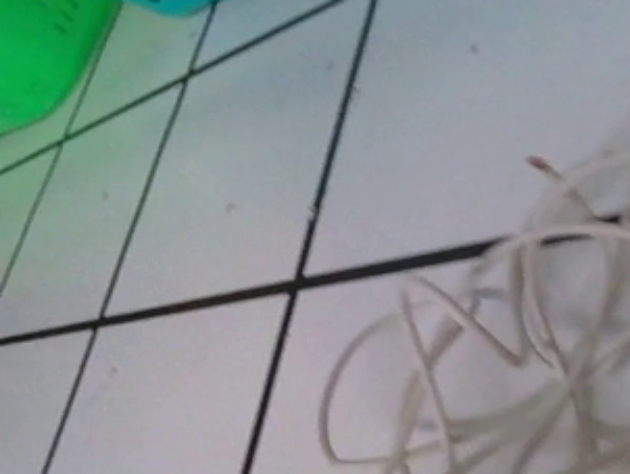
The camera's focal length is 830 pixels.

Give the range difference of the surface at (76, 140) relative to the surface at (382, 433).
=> 22.1 centimetres
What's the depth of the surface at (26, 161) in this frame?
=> 42.0 centimetres
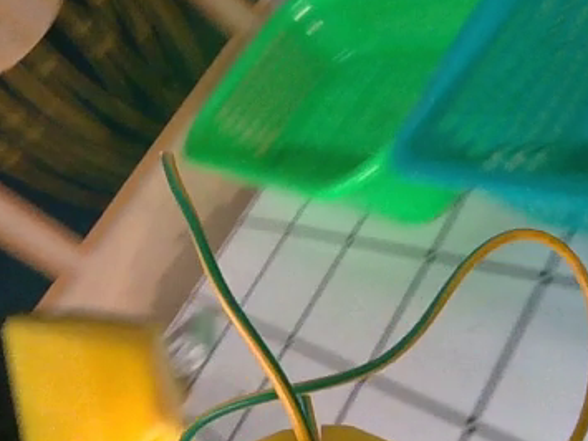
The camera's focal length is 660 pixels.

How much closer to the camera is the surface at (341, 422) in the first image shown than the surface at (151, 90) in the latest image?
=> 58.2 centimetres
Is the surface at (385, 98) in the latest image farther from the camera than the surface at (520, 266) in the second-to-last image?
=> yes
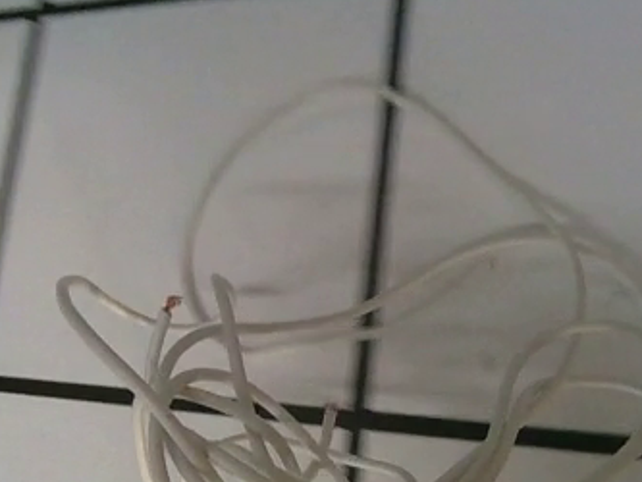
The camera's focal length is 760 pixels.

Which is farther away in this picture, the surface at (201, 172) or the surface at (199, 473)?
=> the surface at (201, 172)
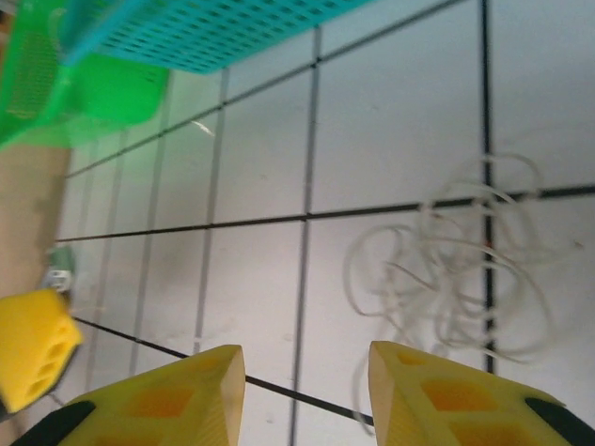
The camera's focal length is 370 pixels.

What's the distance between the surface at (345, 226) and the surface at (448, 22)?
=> 11.1 centimetres
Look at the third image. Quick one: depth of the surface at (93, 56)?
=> 20.0 centimetres
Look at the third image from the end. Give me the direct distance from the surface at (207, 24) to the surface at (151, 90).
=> 10.8 centimetres
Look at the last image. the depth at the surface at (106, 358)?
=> 37.4 centimetres
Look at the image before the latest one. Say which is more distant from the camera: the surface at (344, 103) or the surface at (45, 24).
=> the surface at (45, 24)
